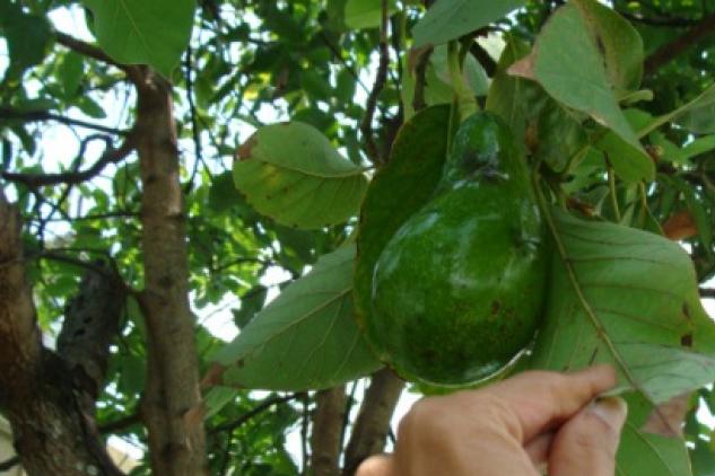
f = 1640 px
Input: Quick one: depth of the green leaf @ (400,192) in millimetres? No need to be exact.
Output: 935 millimetres
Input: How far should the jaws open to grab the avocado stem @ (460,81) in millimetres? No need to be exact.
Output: 9 millimetres
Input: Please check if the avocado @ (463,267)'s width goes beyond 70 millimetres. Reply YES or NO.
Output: YES
